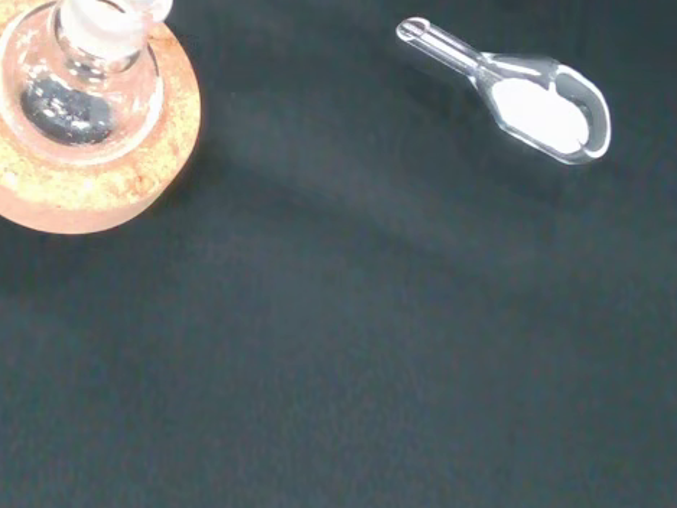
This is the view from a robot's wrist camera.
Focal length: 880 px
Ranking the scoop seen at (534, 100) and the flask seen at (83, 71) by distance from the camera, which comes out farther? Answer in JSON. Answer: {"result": "scoop"}
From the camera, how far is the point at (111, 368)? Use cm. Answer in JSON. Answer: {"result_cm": 29.1}
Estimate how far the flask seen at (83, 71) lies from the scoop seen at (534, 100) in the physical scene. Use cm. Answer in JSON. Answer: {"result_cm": 20.6}
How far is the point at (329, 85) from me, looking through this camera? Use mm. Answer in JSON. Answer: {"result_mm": 353}
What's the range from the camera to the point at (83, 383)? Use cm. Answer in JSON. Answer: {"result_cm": 28.6}
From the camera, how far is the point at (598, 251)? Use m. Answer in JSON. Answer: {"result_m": 0.395}
